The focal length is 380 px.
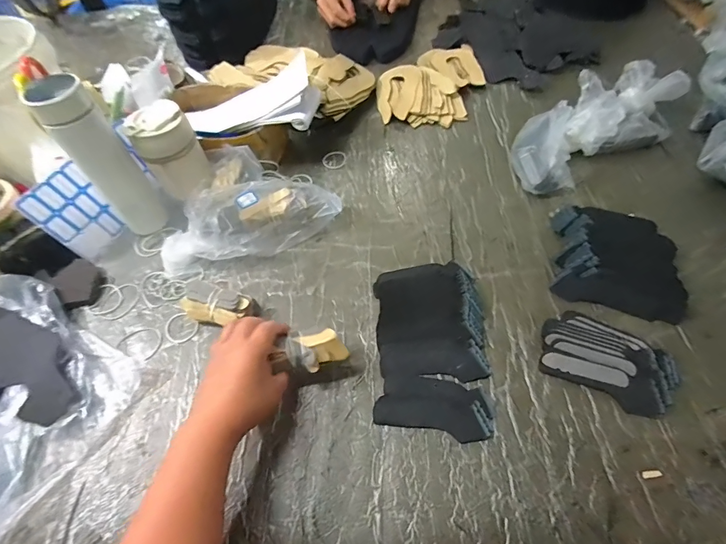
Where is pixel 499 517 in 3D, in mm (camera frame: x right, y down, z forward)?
(131, 236, 370)

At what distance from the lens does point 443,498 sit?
38.3 cm

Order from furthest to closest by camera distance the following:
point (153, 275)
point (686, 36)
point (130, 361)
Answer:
point (686, 36), point (153, 275), point (130, 361)

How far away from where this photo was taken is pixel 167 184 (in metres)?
0.558

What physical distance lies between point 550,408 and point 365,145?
0.503m

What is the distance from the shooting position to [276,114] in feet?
1.913

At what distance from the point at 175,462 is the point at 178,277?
0.956 ft

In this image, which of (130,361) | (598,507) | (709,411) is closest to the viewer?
(598,507)

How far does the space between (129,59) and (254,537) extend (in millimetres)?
1016

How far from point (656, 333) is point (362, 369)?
0.351 meters

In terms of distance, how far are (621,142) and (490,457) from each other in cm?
50.8

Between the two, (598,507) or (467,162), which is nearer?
(598,507)

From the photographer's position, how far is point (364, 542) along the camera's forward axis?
368mm

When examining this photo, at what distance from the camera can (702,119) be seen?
58.2 centimetres

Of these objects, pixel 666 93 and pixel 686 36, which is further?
pixel 686 36

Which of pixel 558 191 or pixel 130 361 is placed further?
pixel 558 191

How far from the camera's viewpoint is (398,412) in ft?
1.421

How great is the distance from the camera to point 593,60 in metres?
0.733

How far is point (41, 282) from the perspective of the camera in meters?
0.528

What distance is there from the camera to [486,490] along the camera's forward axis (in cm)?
38.3

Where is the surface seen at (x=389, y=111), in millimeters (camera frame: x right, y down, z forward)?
(49, -294, 706)

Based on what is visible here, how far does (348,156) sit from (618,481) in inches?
22.66

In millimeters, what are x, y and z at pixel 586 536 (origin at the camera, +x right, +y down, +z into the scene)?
(207, 244, 355)
